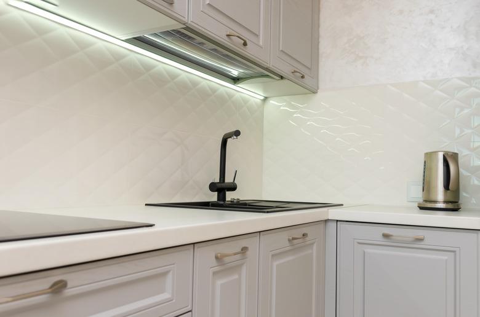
Distance of the electric kettle at (440, 182) from the lens?
about 2.31 meters
Report the depth value at the black sink.
about 2.25 meters
If you measured from the camera, would the spot at (322, 26) or the black kitchen faucet be closer?
the black kitchen faucet
